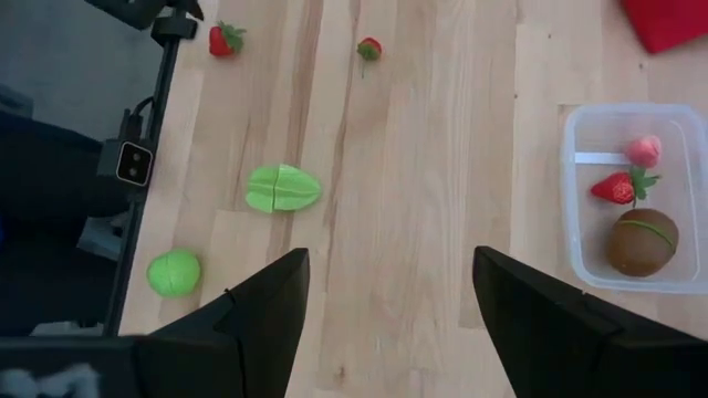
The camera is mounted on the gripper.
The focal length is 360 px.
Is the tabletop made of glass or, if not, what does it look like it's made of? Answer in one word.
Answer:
Wood
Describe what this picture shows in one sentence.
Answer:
A gripper's black fingers hover over a light wooden table with strawberries and green items scattered on it, and a clear plastic container on the right holding more fruit-like objects.
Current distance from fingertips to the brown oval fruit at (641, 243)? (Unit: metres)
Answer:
roughly 0.321 metres
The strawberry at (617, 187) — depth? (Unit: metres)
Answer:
roughly 0.343 metres
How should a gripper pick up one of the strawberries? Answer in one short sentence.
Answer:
Close gently around its sides so it isn't squashed.
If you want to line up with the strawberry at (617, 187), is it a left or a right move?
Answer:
right
